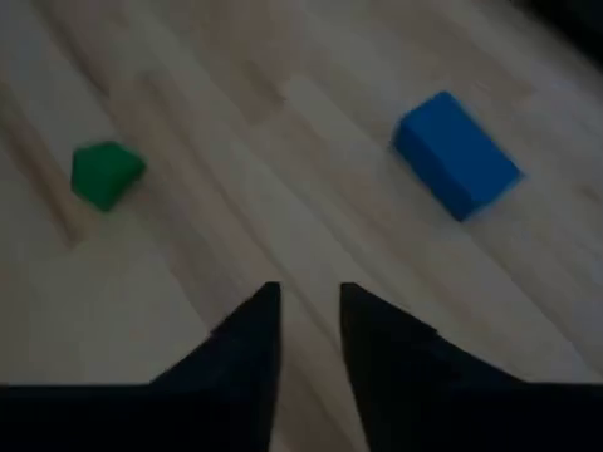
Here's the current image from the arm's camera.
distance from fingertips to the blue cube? Roughly 13.7 centimetres
